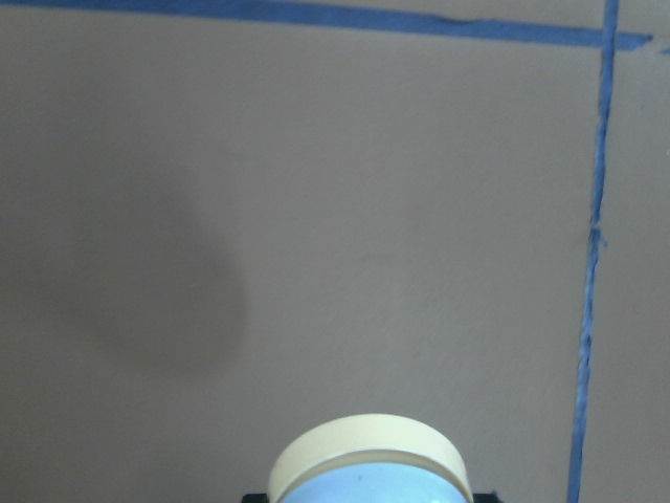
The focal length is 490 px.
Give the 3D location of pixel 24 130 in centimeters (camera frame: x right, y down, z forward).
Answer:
(-13.1, -5.2, 20.4)

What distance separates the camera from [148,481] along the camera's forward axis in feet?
0.798

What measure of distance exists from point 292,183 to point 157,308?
8.8 cm

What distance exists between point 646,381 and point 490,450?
127 millimetres

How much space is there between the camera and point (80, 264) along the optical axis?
0.717 feet

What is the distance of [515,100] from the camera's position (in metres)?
0.270

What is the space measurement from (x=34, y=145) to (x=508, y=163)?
0.774 ft

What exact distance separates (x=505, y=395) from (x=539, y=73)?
19.0 centimetres

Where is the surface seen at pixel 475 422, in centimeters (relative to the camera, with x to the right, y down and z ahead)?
(8.6, 10.3, 29.7)

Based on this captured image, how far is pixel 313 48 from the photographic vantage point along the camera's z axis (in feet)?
0.768

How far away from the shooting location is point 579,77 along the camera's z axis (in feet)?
0.920

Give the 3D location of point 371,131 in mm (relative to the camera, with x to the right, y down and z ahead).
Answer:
(18, -63, 249)

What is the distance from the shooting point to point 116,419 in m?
0.234

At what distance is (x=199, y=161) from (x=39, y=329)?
104 mm

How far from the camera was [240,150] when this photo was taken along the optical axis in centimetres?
23.1

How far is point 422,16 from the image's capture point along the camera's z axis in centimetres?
24.8

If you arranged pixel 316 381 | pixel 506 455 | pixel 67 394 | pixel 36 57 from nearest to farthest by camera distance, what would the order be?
pixel 36 57, pixel 67 394, pixel 316 381, pixel 506 455

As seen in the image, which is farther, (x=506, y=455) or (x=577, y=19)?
(x=506, y=455)

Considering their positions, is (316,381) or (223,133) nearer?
(223,133)

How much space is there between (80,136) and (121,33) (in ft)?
0.158

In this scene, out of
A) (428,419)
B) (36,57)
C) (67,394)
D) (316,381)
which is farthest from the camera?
(428,419)

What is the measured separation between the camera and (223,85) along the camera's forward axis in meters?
0.224

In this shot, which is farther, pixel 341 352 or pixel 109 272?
pixel 341 352
